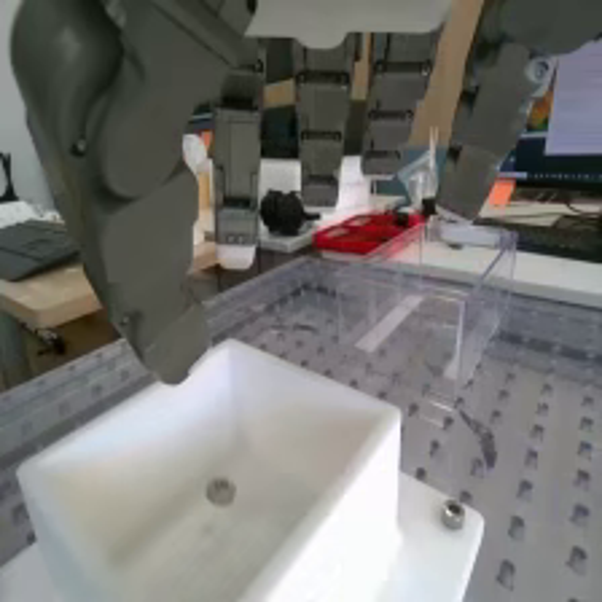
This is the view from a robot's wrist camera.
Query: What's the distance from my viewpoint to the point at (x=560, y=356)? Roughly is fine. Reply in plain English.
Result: The depth at the point at (x=560, y=356) is 31 centimetres.
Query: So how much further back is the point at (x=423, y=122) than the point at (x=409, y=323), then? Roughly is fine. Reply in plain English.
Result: The point at (x=423, y=122) sits deeper in the scene than the point at (x=409, y=323), by 231 centimetres.
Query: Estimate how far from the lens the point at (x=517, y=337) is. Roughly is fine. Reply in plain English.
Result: The distance between the lens and the point at (x=517, y=337) is 34 centimetres.
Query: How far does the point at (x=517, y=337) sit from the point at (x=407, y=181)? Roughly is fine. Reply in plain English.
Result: As the crow flies, the point at (x=407, y=181) to the point at (x=517, y=337) is 91 centimetres.
